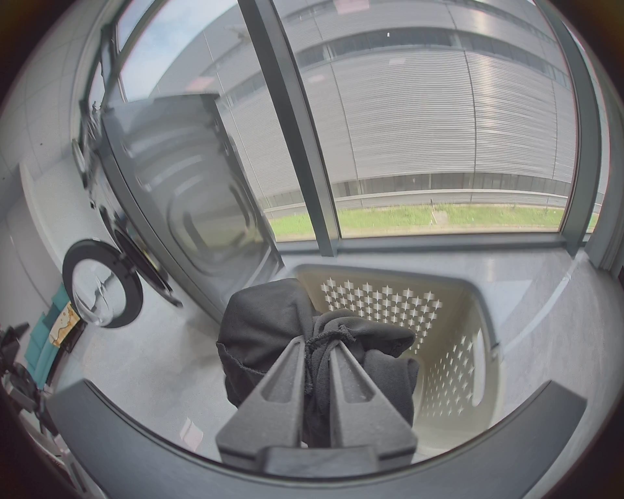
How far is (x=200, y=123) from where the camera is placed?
340 mm

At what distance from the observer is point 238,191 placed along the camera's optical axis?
49.2 centimetres

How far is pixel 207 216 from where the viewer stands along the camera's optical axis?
40.0 centimetres

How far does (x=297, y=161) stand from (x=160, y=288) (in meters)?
0.739

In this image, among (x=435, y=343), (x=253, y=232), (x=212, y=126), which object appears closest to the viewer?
(x=435, y=343)

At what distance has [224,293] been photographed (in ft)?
1.455

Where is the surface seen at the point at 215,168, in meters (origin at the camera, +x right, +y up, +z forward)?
(-0.276, 0.233, 0.411)

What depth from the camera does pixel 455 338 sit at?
0.218m

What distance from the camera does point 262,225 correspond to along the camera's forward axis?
23.70 inches

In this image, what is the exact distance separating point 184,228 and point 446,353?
0.622m

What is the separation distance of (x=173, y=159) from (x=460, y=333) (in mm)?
677

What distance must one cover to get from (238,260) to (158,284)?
397 mm

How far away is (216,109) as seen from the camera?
1.232 feet

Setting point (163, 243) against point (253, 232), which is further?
point (253, 232)

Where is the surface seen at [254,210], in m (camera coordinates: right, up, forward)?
(-0.204, 0.138, 0.563)

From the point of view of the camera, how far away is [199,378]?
510mm

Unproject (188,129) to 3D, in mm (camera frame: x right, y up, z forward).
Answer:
(-322, 310, 313)

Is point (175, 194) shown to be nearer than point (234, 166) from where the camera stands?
Yes

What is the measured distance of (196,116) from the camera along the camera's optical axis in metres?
0.325

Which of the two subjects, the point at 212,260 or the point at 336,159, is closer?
the point at 212,260

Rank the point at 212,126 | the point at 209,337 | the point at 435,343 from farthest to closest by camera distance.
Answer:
1. the point at 209,337
2. the point at 212,126
3. the point at 435,343

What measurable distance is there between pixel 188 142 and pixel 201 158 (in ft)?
0.180

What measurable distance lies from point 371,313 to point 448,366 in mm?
191
